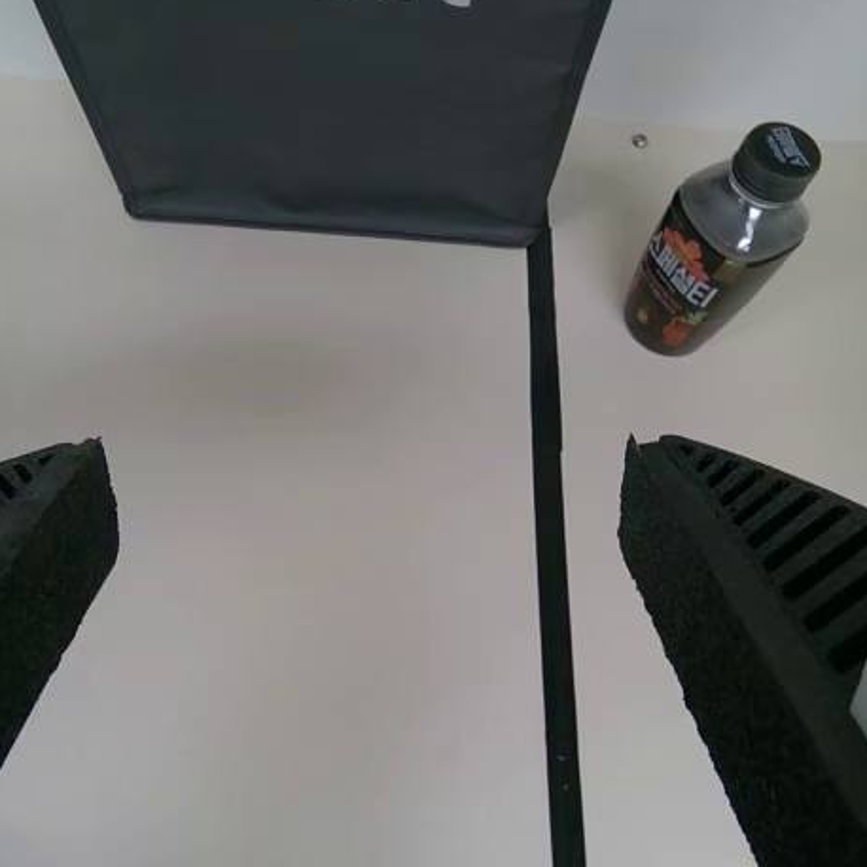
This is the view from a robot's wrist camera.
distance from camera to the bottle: 39.5 cm
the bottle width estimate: 6.9 cm
